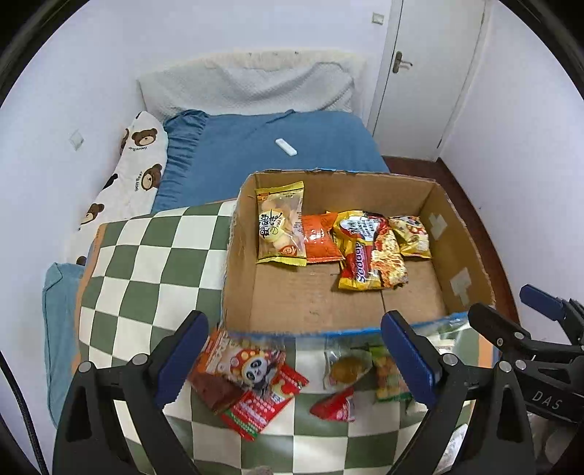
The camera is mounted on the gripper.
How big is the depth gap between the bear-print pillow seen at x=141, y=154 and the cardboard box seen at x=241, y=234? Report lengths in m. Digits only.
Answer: 0.616
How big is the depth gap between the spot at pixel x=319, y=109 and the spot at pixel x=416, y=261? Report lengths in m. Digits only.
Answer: 0.960
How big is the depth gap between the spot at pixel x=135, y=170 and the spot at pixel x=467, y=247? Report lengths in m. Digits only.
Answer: 0.625
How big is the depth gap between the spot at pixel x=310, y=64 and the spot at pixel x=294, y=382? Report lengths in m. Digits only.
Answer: 0.791
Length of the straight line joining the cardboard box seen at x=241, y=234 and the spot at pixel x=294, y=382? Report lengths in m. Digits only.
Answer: 0.216
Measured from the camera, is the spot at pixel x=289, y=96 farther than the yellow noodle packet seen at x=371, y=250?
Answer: yes
